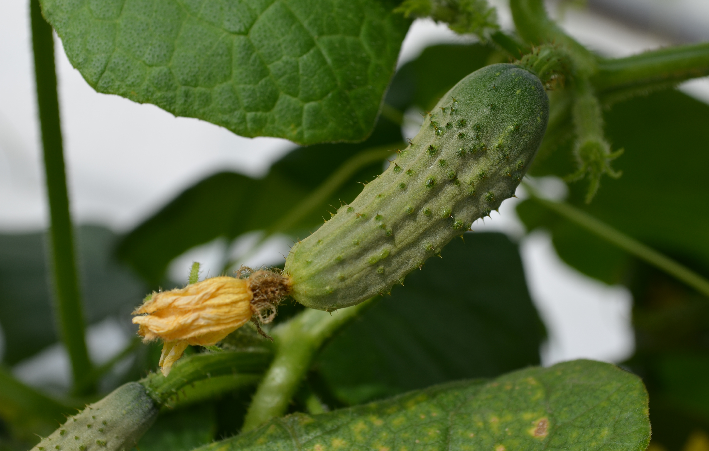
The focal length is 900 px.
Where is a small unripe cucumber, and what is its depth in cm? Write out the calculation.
Position in the image: (427, 189)
Edge pixels: (304, 304), (540, 83)
Span in pixels = √((540 - 304)² + (304 - 83)²) = 323 px
True span ≈ 6.0 cm
Depth = focal length · true span / span in pixels = 900 · 6.0 / 323 = 16.7 cm
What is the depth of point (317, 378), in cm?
21.9
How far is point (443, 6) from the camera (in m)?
0.195
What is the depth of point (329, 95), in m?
0.187
